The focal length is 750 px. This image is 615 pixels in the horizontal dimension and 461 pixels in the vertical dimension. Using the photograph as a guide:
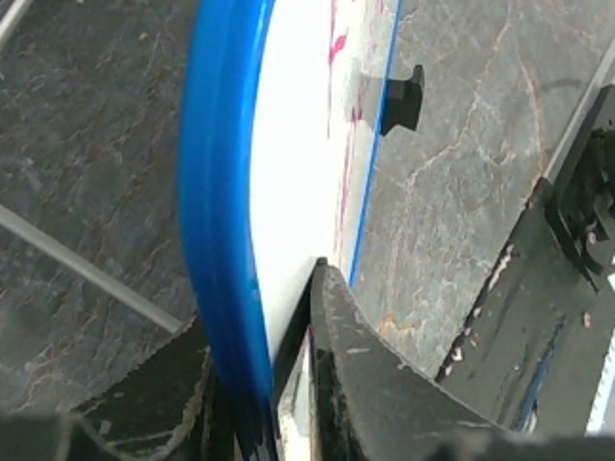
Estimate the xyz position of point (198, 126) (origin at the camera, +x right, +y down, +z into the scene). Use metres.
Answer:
(-0.009, -0.009, 0.063)

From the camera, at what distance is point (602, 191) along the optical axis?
0.520 metres

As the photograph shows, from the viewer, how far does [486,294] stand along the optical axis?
0.403m

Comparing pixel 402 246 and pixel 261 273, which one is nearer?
pixel 261 273

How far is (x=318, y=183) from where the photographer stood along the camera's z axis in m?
0.128

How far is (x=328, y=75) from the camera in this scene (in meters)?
0.119

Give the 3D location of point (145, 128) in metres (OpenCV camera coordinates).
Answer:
(-0.057, -0.036, 0.258)

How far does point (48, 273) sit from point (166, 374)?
0.462 feet

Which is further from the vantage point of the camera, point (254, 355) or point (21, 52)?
point (21, 52)

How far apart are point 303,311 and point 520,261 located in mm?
335

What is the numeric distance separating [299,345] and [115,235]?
12.9 cm

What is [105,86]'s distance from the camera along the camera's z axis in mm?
249

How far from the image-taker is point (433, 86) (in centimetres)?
41.1

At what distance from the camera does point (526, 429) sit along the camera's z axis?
0.393 meters

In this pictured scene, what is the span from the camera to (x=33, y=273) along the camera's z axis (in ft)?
0.710

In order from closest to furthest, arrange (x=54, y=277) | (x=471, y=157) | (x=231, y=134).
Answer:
(x=231, y=134)
(x=54, y=277)
(x=471, y=157)

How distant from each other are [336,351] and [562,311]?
0.388 m

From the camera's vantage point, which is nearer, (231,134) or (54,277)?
(231,134)

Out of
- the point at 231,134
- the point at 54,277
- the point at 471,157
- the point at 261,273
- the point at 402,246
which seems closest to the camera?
the point at 231,134

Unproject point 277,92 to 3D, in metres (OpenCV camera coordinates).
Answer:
(-0.003, -0.015, 0.079)

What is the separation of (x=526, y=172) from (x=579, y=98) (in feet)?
0.453

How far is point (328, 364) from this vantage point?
98 millimetres

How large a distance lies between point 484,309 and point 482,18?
0.197 metres
